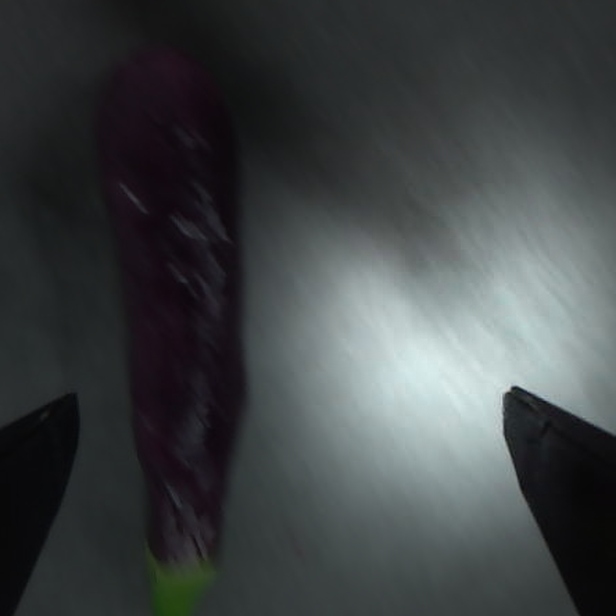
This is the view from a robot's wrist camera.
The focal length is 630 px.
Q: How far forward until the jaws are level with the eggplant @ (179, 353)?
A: about 4.5 cm
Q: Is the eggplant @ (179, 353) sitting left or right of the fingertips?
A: left
